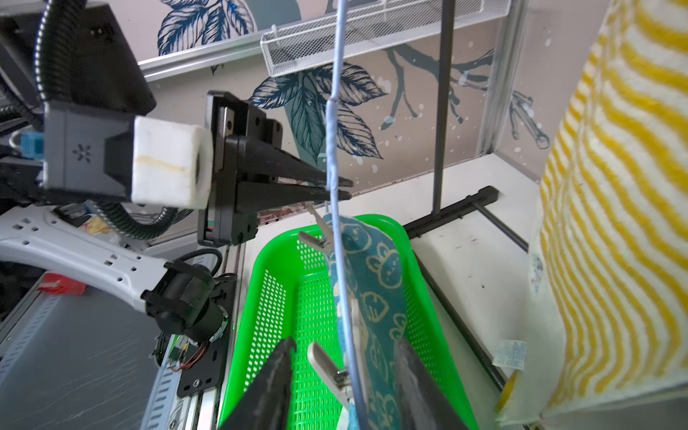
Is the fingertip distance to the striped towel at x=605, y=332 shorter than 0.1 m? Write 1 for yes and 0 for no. 0
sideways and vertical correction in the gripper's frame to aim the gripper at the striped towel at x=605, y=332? 0.197 m right; 0.068 m down
